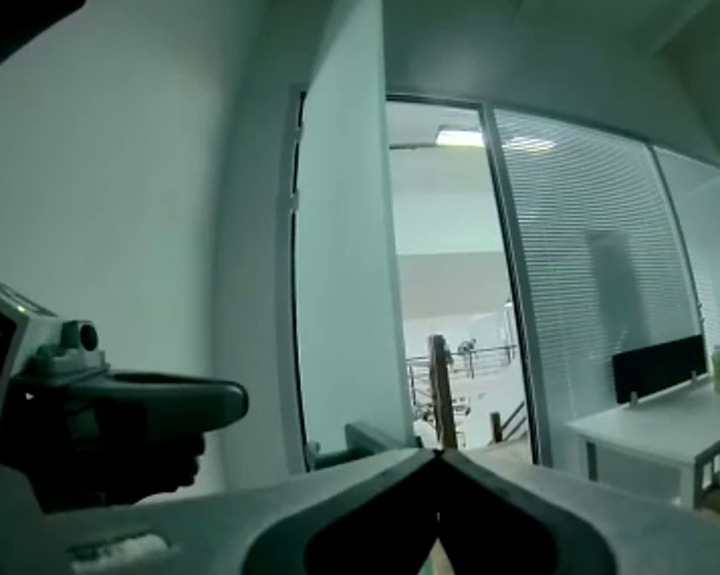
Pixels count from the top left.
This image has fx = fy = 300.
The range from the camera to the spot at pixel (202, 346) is 102.0 cm.
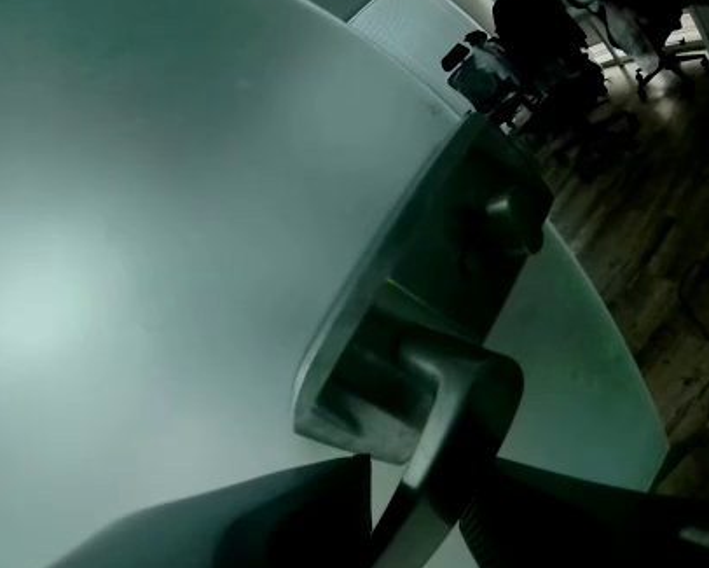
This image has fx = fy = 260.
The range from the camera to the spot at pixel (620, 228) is 89.0 cm.
